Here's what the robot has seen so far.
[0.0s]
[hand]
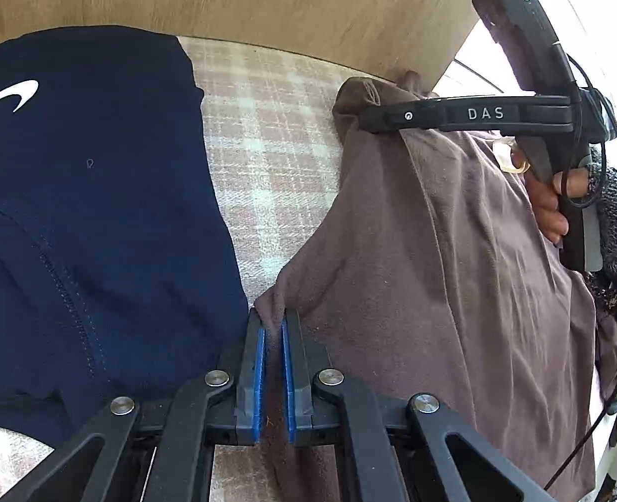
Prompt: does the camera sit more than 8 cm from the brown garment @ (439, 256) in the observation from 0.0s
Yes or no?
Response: Yes.

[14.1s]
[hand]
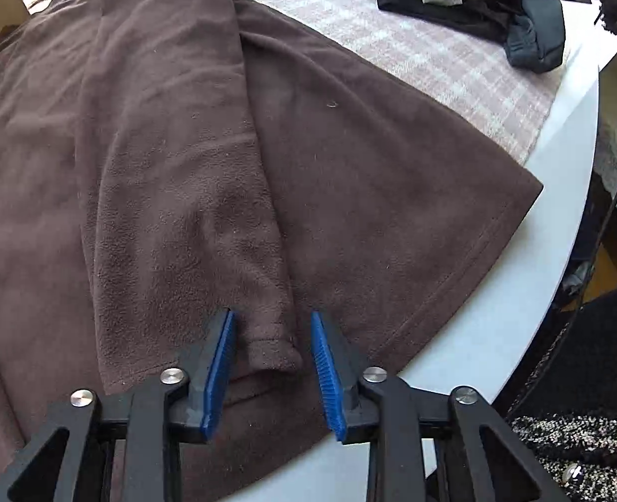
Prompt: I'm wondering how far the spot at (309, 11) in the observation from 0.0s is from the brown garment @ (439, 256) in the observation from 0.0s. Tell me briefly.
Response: Around 22.5 cm.

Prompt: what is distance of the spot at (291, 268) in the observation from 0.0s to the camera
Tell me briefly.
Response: The camera is 15.5 cm from the spot at (291, 268) in the observation from 0.0s.

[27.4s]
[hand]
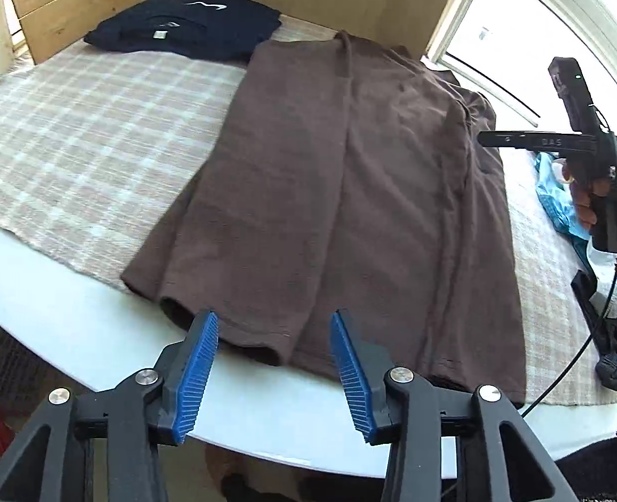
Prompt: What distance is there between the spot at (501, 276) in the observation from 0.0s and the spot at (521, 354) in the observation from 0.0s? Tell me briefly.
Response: It comes to 6.8 cm.

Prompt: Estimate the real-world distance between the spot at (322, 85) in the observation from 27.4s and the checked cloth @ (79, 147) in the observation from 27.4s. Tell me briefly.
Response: approx 29.0 cm

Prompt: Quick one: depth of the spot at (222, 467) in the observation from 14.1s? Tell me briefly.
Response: About 10.3 cm from the camera.

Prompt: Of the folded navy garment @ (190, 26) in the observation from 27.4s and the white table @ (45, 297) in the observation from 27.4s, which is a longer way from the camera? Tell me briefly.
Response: Probably the folded navy garment.

